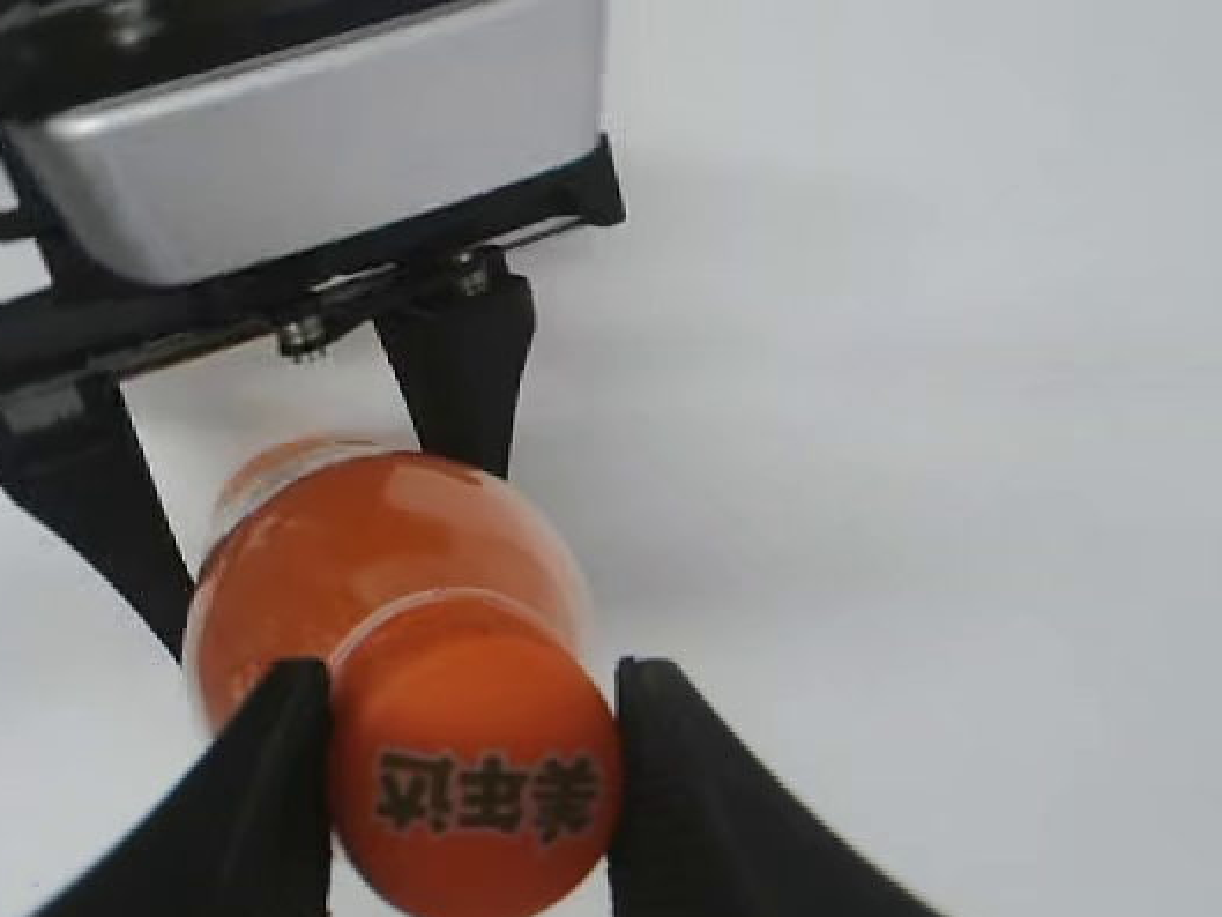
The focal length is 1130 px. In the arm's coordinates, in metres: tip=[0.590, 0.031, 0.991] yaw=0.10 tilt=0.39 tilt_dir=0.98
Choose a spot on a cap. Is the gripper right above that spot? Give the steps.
Cap: pixel (472, 784)
Going straight down, the gripper lands at: (477, 749)
Gap right in the image ≈ -0.005 m
Gap up in the image ≈ 0.002 m
Image right, in the arm's axes = (cos(yaw), sin(yaw)) = (cos(0.10), sin(0.10)) = (0.995, 0.100)
Image up, in the arm's axes = (-sin(yaw), cos(yaw)) = (-0.100, 0.995)
Move = gap right · image right + gap up · image up = -0.005 · (0.995, 0.100) + 0.002 · (-0.100, 0.995) = (-0.005, 0.001) m
Target = tip + move = (0.590, 0.031) + (-0.005, 0.001) = (0.585, 0.032) m
Length of the move = √((-0.005)² + 0.001²) = 0.005 m
Lined up (within 0.02 m)? 0.005 < 0.02, so yes
